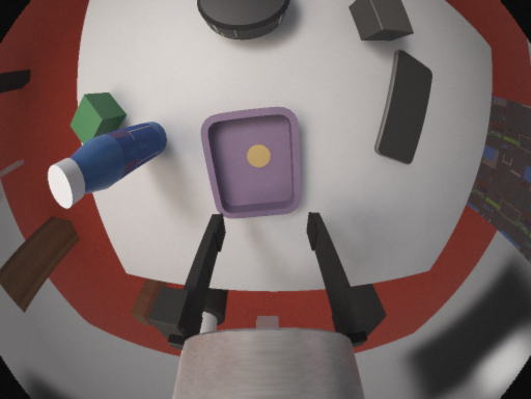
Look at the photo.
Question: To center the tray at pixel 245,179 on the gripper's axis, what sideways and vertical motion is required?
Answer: left 23 mm / up 20 mm

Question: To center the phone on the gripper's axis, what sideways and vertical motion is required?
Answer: right 165 mm / up 116 mm

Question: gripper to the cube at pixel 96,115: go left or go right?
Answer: left

